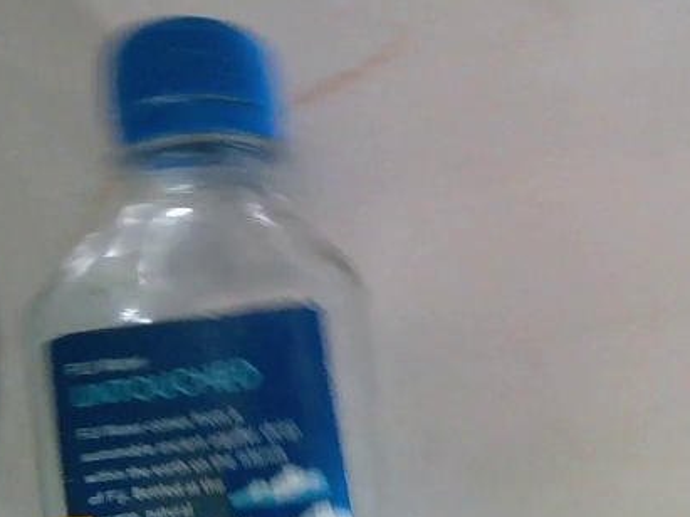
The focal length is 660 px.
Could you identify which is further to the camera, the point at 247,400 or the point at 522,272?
the point at 522,272

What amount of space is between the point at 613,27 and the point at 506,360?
0.081m

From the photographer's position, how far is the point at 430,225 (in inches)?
5.87

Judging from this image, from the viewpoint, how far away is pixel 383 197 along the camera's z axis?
5.95 inches

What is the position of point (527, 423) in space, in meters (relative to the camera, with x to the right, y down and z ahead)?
(0.040, 0.036, 0.140)

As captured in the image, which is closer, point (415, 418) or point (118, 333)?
point (118, 333)

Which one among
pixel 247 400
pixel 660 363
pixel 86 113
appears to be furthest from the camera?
pixel 86 113

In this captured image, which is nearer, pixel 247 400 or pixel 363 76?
pixel 247 400

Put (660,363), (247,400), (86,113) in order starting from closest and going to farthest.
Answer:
(247,400) → (660,363) → (86,113)

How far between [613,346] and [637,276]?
0.017 m

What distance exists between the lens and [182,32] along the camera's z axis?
0.116m

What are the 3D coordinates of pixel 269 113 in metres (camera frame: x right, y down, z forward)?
(-0.013, -0.025, 0.121)

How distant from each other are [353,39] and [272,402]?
0.092 metres

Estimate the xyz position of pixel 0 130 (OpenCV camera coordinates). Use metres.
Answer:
(-0.079, -0.029, 0.162)

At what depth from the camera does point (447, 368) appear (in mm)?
144

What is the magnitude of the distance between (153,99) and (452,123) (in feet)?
0.222

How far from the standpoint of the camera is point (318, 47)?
6.23 inches

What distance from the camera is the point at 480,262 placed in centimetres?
14.7

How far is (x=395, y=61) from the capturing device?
0.511 ft

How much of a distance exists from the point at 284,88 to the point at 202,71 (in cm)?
4.4

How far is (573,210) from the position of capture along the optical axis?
146 mm

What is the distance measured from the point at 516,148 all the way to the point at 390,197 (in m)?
0.031

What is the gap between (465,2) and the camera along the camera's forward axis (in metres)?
0.156
